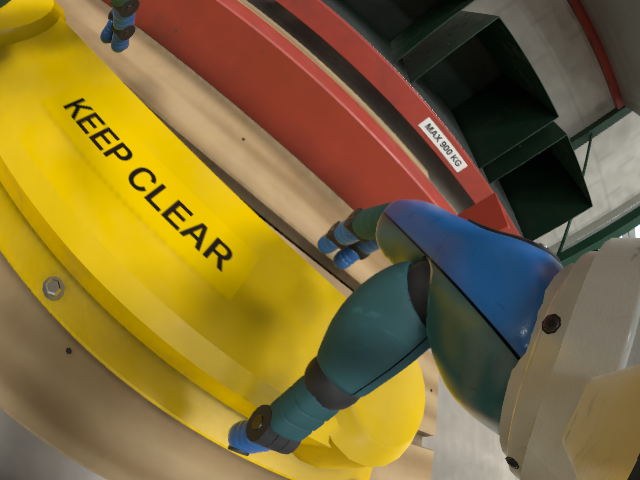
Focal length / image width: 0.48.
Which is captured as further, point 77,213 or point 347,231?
point 347,231

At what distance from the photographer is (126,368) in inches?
5.30

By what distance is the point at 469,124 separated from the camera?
1.357 m

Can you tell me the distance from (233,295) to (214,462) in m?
0.111

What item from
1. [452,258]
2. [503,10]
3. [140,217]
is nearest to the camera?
[452,258]

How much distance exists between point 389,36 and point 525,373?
1.785 metres

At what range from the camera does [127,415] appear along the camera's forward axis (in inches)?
5.00

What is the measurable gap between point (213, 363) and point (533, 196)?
1.835 m

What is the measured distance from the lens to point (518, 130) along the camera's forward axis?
102.3 cm

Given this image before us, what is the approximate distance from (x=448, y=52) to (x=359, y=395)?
3.644 ft

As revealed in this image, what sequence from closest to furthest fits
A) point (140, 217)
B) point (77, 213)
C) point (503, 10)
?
point (77, 213) → point (140, 217) → point (503, 10)

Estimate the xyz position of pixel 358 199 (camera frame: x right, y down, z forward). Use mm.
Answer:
(48, -50, 372)

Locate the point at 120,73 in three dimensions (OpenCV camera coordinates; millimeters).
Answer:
(-197, -164, 224)

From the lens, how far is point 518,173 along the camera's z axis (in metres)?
1.611

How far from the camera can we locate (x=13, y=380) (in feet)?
0.290

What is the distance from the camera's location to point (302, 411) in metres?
0.095

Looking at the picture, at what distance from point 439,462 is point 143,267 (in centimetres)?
61.4

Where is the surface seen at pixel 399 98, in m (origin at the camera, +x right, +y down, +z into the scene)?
(0.267, -0.476, 0.924)

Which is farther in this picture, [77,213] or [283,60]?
[283,60]

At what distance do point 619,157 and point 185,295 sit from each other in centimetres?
291.2

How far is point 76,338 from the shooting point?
0.402 feet

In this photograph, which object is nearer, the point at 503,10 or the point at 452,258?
the point at 452,258

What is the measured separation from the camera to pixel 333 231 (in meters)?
0.197
